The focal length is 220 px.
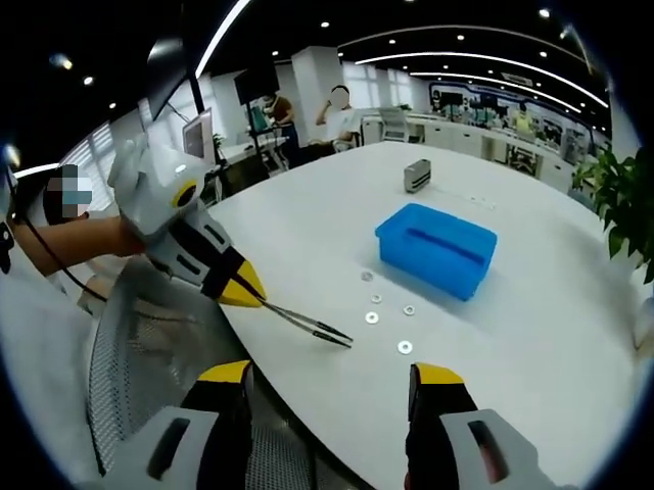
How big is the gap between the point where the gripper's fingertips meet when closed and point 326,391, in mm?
100

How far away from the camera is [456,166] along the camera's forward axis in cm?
66.0

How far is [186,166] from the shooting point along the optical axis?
124mm

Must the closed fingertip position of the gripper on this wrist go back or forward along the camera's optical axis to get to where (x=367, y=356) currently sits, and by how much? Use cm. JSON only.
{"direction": "forward", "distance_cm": 9.4}

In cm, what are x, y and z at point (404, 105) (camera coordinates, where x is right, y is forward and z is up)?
(192.9, 421.2, 401.5)

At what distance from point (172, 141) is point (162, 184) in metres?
4.565

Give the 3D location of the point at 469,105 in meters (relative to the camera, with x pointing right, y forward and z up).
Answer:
(3.285, 3.214, 3.662)

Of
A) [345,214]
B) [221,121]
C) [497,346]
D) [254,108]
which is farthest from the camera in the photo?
[221,121]

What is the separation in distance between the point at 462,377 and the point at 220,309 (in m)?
0.350

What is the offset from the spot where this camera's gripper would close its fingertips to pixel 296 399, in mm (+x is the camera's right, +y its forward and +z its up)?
(-37, 66, -82)

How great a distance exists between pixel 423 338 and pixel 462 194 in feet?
1.472

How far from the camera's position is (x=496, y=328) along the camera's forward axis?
0.671 feet

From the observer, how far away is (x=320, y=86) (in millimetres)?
2983

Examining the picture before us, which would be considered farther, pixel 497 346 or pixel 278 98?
pixel 278 98

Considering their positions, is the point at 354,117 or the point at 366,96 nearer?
the point at 354,117

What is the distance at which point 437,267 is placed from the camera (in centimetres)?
25.4

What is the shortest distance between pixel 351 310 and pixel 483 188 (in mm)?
572

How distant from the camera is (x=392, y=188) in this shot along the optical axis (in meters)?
0.541

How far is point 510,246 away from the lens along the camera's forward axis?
1.005ft

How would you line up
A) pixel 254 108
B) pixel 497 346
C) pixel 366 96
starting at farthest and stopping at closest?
pixel 366 96, pixel 254 108, pixel 497 346

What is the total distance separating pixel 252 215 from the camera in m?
0.538

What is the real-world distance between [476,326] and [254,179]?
266.8cm

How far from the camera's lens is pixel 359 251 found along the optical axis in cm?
35.9

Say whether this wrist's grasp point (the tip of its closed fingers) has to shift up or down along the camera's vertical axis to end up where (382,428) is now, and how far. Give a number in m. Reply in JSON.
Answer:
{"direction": "down", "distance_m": 0.096}

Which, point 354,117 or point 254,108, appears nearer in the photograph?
point 254,108

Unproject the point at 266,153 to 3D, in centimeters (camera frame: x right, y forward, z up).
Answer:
(-67.3, 204.6, 117.0)

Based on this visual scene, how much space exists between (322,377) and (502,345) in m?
0.220
